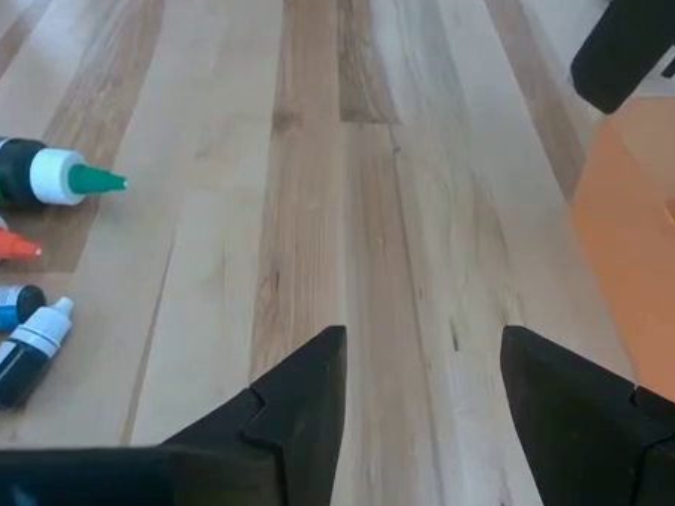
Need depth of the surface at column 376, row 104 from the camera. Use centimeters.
33.0 centimeters

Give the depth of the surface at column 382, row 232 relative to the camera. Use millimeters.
262 millimeters

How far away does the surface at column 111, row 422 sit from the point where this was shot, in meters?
0.200 meters

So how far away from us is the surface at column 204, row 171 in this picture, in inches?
11.4 inches

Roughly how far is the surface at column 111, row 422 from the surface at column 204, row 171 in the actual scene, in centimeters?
14.5 centimeters

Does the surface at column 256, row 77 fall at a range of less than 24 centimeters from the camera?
no

